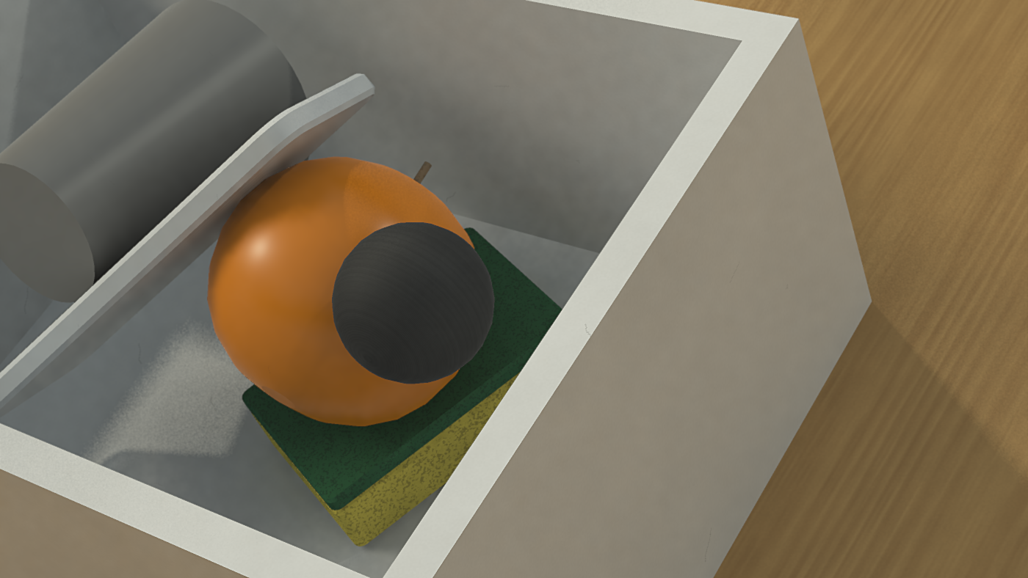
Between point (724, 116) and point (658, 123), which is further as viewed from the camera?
point (658, 123)

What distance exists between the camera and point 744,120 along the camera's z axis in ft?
1.582

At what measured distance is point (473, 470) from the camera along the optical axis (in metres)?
0.430

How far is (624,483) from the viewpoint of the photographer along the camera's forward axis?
476mm

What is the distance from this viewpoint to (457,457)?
22.64 inches

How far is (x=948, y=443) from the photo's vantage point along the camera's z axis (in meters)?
0.538

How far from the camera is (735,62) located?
0.490 meters

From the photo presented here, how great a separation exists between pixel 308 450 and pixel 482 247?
0.088 meters

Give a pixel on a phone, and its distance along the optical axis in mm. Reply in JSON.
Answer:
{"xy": [178, 240], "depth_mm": 526}

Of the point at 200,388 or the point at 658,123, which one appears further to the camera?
the point at 200,388

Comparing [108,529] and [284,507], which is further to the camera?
[284,507]

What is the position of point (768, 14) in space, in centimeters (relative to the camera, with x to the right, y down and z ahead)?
(6.8, -7.3, 49.8)

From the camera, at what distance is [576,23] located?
1.735ft

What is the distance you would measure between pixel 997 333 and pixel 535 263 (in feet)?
0.514

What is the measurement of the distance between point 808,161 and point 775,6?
0.574 feet

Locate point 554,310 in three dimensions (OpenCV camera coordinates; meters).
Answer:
(0.013, 0.007, 0.576)

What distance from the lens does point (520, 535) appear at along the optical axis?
1.445 feet

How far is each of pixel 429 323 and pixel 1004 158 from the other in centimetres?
22.6
